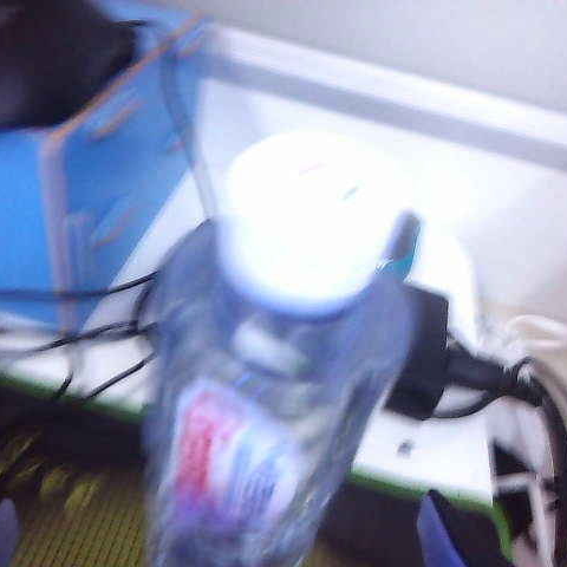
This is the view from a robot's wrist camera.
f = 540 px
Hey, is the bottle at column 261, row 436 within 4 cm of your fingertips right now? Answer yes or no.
Yes.
